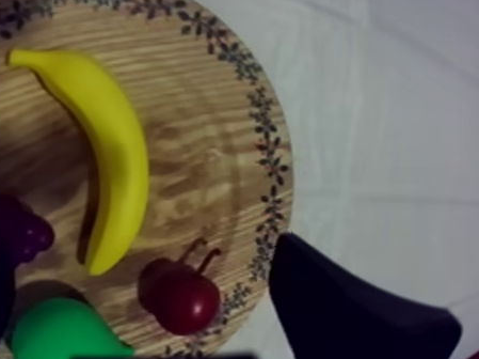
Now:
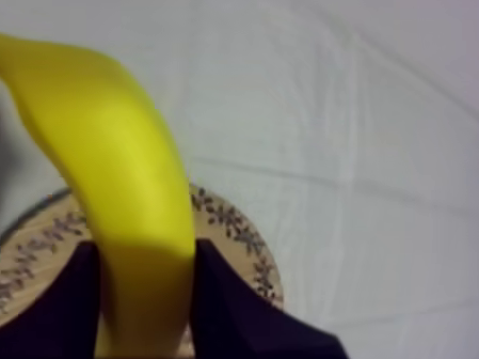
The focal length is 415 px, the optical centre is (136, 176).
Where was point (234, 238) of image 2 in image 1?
[217, 56]
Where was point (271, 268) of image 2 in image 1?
[273, 105]
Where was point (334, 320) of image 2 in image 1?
[357, 191]
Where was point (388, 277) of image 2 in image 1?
[418, 150]
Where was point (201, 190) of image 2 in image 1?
out of view
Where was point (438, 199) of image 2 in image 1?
[468, 74]
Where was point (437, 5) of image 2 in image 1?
out of view
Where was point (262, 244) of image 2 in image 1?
[257, 69]
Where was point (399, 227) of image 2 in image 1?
[427, 92]
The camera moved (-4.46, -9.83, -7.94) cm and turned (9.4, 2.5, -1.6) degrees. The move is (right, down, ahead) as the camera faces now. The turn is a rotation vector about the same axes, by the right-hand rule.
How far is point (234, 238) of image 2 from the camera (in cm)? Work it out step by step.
In image 1: (217, 56)
Lens distortion: too large to triangulate
Depth by eye ≈ 38.8 cm
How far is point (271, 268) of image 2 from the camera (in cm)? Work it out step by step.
In image 1: (273, 105)
Lens distortion: too large to triangulate
Depth by eye ≈ 40.5 cm
